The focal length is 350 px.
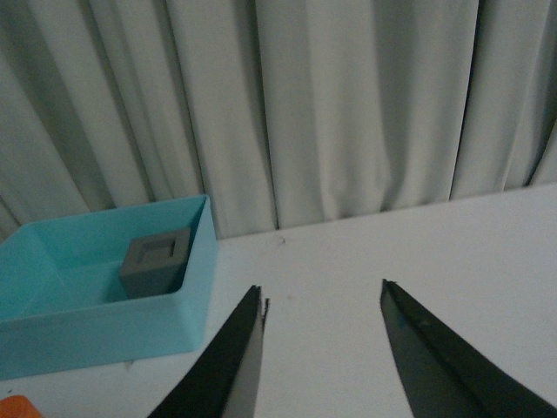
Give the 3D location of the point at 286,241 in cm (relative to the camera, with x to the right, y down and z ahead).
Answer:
(1.4, 4.9, 60.4)

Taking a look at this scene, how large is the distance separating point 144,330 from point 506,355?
402mm

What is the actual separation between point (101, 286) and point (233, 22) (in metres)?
0.453

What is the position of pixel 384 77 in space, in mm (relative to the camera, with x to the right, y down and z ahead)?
(158, -205, 518)

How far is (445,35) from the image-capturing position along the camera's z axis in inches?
18.66

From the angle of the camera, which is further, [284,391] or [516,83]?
[516,83]

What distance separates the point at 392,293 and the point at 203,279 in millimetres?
408

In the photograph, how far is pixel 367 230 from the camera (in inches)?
23.64

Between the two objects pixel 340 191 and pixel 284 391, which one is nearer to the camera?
pixel 284 391

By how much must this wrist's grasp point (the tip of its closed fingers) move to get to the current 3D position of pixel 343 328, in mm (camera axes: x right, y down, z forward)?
(72, 121, 329)

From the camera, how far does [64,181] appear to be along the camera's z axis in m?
0.550

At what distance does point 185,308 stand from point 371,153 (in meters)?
0.379

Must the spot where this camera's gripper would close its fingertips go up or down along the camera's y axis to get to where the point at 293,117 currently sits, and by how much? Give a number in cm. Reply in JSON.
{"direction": "up", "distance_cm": 16.5}

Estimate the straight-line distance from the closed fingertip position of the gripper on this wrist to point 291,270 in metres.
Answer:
0.443

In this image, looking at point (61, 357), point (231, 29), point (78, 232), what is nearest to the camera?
point (61, 357)

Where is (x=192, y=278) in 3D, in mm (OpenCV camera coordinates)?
(-105, 79, 421)

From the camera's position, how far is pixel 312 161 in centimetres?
56.2

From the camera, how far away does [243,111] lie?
1.717ft

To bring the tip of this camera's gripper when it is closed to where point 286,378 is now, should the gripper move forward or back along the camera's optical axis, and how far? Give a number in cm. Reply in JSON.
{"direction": "forward", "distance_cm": 28.1}

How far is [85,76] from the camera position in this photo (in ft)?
1.526

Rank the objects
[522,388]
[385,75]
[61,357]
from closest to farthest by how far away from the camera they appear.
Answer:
[522,388], [61,357], [385,75]

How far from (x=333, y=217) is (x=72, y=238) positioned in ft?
1.514

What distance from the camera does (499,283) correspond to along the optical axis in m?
0.458

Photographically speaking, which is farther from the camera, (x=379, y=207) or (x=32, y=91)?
(x=379, y=207)

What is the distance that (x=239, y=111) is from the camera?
1.713 feet

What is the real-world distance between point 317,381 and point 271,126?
35.3cm

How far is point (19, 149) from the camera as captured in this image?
50.6 cm
